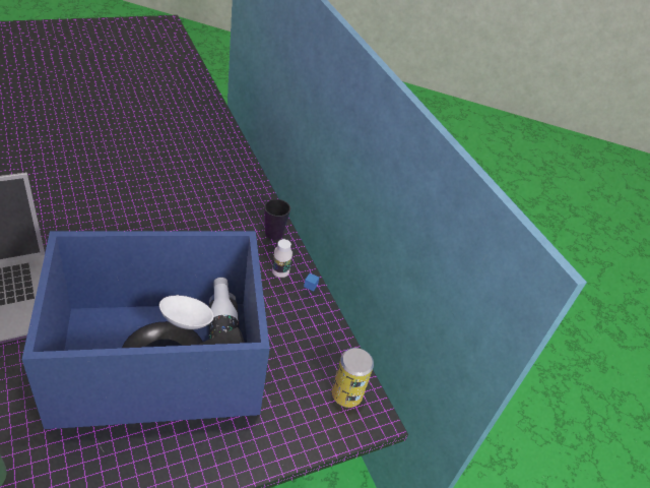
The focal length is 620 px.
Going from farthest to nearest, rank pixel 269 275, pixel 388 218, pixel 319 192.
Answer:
pixel 319 192 → pixel 388 218 → pixel 269 275

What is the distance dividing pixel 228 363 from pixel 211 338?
0.131 m

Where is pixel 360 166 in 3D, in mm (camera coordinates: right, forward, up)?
(98, 1725, 217)

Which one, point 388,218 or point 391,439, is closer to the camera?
point 391,439

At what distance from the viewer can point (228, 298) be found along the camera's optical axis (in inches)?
50.89

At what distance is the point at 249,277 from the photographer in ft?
4.211

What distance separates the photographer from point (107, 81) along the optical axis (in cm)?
201.2

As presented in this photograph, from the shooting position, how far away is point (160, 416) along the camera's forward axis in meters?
1.176

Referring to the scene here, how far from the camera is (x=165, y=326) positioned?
52.30 inches

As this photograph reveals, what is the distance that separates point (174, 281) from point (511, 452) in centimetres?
146.6

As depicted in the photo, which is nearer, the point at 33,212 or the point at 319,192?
the point at 33,212

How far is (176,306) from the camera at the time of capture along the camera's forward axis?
125.1 cm

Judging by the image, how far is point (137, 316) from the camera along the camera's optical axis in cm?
135.4

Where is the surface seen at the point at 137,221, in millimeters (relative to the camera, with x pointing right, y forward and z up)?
(-477, 1571, 58)

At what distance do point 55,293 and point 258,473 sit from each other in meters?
0.514

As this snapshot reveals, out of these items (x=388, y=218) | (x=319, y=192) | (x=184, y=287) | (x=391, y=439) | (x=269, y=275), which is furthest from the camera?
(x=319, y=192)

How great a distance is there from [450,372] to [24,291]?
987 mm

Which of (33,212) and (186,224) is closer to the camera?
(33,212)

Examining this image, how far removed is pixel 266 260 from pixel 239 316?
19.4 cm

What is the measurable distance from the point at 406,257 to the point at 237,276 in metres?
0.460

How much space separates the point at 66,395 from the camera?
3.547 ft

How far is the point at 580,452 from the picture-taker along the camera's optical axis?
223.5 centimetres

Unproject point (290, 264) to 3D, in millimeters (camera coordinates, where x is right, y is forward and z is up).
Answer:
(-85, 1541, -52)
